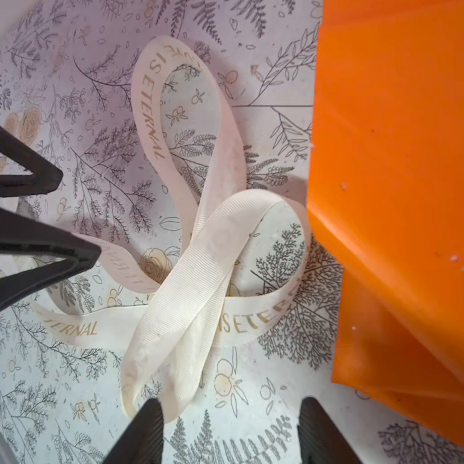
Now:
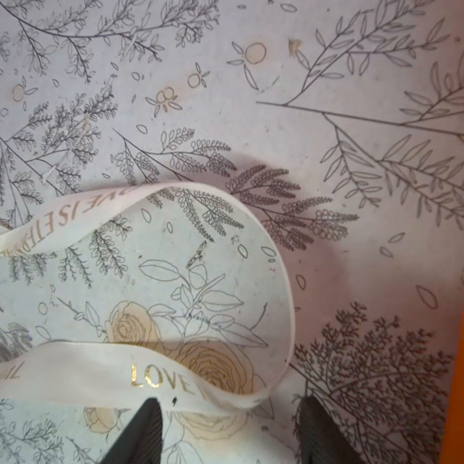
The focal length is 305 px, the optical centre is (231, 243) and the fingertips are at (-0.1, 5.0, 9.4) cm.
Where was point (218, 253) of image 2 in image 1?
[207, 207]
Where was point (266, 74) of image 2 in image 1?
[238, 88]
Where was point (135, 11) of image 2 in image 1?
[161, 63]
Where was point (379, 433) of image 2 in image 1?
[311, 311]
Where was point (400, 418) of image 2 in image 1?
[323, 297]
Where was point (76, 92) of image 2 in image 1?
[124, 118]
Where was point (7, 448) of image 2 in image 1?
[69, 367]
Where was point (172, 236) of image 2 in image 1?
[180, 200]
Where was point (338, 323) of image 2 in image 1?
[283, 240]
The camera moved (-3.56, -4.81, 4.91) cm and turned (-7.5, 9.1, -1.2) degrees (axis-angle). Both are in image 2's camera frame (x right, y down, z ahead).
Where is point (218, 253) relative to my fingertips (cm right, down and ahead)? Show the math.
In image 1: (207, 207)
Lens distortion: small
With the camera's turn undone = (207, 207) rotated by (7.5, -9.1, 1.2) degrees = (157, 163)
Shift in y = 163 - 253 = -90 px
Pixels from centre = 163 - 243 = -80 px
Depth = (focal length * move down - pixels from centre * move ahead) / shift = (305 * (-4.81) - (-80) * 4.91) / (-90) = (-1467.05 - (-392.8)) / (-90) = -1074.25 / (-90) = 11.9 cm
Right of the camera = (x - centre x) * depth / focal length = (218 - 231) * 11.9 / 305 = -0.5 cm
Down from the camera = (y - centre y) * depth / focal length = (253 - 243) * 11.9 / 305 = 0.4 cm
Offset = (right, down, depth) - fingertips = (-0.5, 0.4, 11.9) - (-0.1, 5.0, 9.4) = (-0.4, -4.6, 2.5) cm
Would closing now pinch that exact spot? no
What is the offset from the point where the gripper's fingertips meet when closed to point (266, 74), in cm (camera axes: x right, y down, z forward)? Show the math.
In image 1: (238, 88)
Lens distortion: small
With the camera's turn undone = (238, 88) rotated by (7.5, -9.1, 1.2) degrees = (192, 32)
Shift in x = 192 - 266 = -74 px
Pixels from centre = 192 - 231 = -39 px
Depth = (focal length * move right - pixels from centre * move ahead) / shift = (305 * (-3.56) - (-39) * 4.91) / (-74) = (-1085.8 - (-191.49)) / (-74) = -894.31 / (-74) = 12.1 cm
Right of the camera ≈ 1.4 cm
Down from the camera ≈ -6.3 cm
Offset = (right, down, depth) - fingertips = (1.4, -6.3, 12.1) - (-0.1, 5.0, 9.4) = (1.5, -11.3, 2.7) cm
Would closing now pinch that exact spot? no
